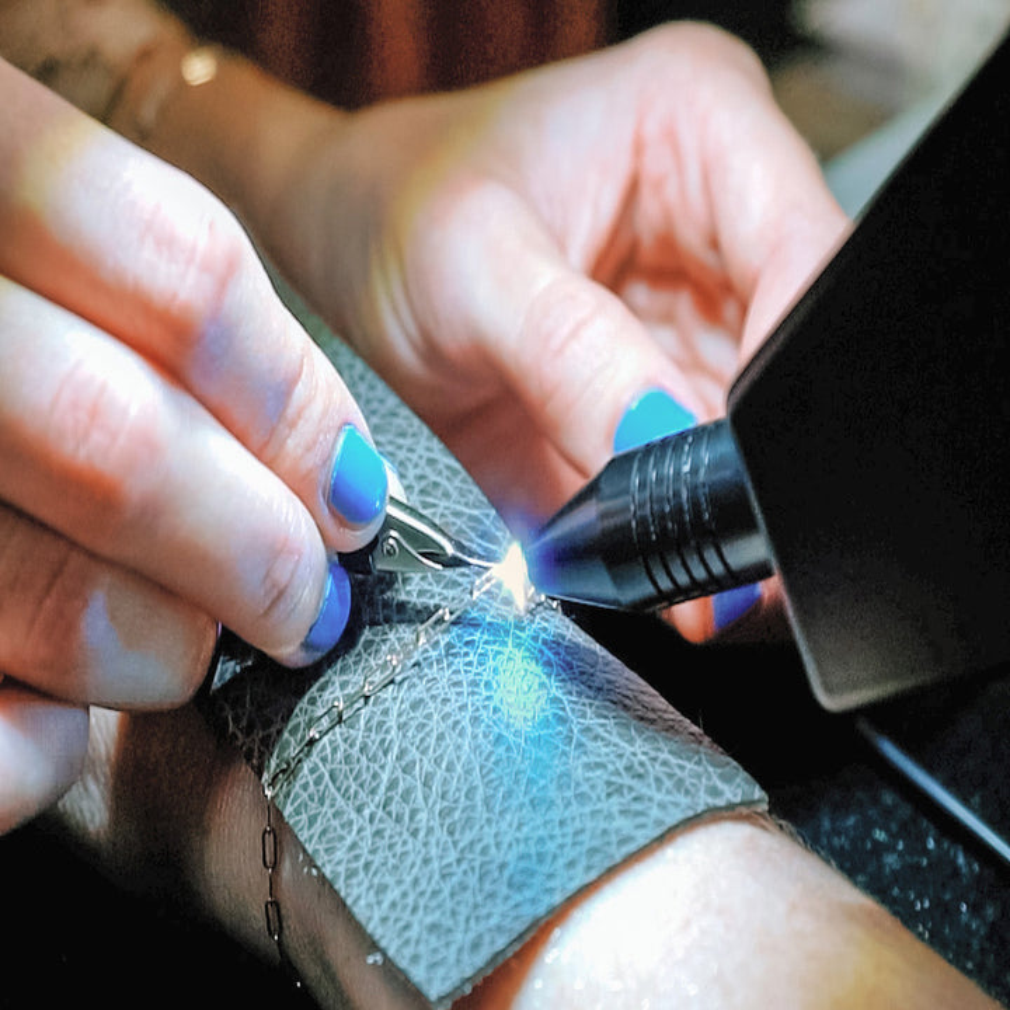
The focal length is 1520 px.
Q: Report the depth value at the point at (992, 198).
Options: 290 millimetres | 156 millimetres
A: 156 millimetres
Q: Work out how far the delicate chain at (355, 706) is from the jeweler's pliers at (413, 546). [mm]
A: 26 millimetres
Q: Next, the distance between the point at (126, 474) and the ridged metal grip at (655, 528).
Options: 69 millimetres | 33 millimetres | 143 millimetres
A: 69 millimetres
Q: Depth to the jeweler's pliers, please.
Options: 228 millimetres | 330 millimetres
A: 228 millimetres
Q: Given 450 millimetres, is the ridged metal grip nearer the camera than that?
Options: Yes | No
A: Yes
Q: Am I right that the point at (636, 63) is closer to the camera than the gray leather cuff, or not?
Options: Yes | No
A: No
